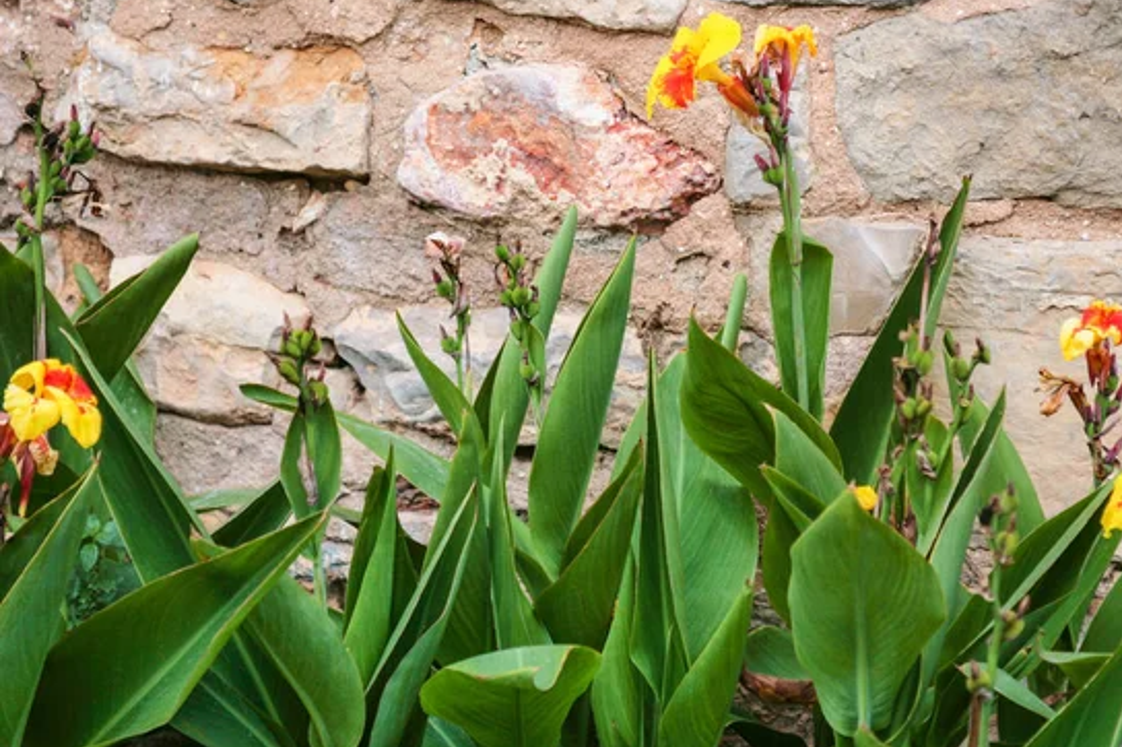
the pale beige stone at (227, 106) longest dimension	0.33 m.
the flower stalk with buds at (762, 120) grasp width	0.12 m.
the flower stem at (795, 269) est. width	0.01 m.
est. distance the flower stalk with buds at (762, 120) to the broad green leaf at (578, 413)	0.33 m.
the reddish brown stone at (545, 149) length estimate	0.34 m.
